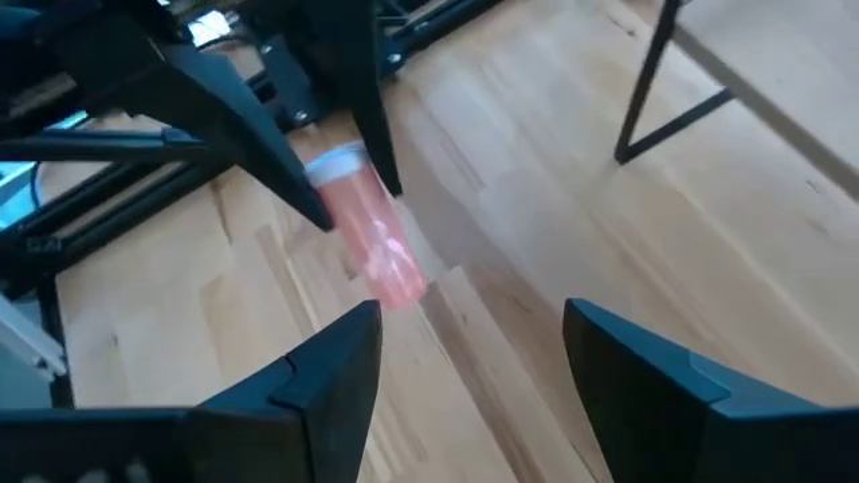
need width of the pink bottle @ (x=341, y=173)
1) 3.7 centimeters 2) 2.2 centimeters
2
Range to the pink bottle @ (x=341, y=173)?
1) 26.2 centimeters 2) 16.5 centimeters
2
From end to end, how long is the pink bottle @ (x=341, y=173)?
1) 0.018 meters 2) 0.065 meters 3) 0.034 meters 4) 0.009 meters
2
